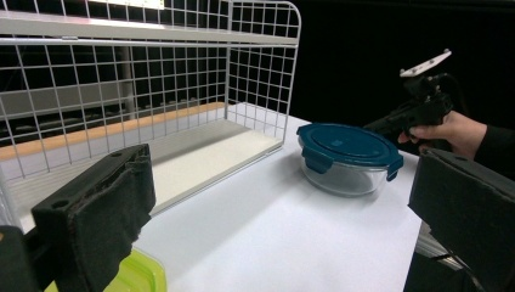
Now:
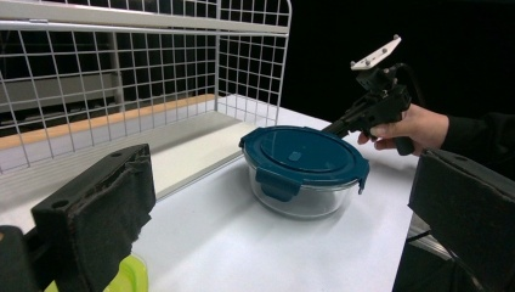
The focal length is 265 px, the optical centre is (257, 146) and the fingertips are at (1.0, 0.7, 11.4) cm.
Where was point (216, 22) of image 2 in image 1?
[228, 35]
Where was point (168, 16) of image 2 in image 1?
[182, 30]
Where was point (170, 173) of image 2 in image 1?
[184, 178]
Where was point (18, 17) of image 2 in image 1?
[52, 35]
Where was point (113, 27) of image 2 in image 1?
[131, 41]
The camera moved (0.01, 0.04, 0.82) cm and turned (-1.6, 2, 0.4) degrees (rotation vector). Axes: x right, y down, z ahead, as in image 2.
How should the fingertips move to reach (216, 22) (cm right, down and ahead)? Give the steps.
Match in image 1: (228, 35)
Lens distortion: small
Corrected for the turn = (228, 35) rotated by (1.6, -2, -0.4) degrees = (217, 26)
Parallax in y = 26 - 22 = 4 px, too small to triangulate
Estimated depth: about 29.5 cm
Right of the camera = (x - centre x) * depth / focal length = (216 - 257) * 29.5 / 265 = -4.6 cm
Down from the camera = (y - centre y) * depth / focal length = (22 - 146) * 29.5 / 265 = -13.8 cm
Offset = (right, down, depth) - fingertips = (-4.6, -13.8, 29.5) - (1.0, 0.7, 11.4) = (-5.6, -14.5, 18.1) cm
Between the fingers? no
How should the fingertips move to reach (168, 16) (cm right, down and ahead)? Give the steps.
Match in image 1: (182, 30)
Lens distortion: small
Corrected for the turn = (182, 30) rotated by (1.6, -2, -0.4) degrees = (170, 20)
Parallax in y = 20 - 16 = 4 px, too small to triangulate
Estimated depth: about 24.4 cm
Right of the camera: about -8.3 cm
Down from the camera: about -12.1 cm
Offset = (right, down, depth) - fingertips = (-8.3, -12.1, 24.4) - (1.0, 0.7, 11.4) = (-9.3, -12.8, 13.0) cm
Between the fingers? no
